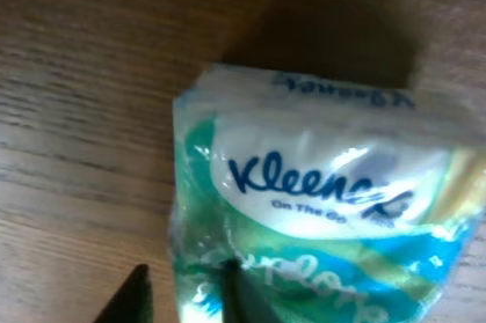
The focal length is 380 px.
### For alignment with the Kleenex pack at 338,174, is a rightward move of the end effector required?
yes

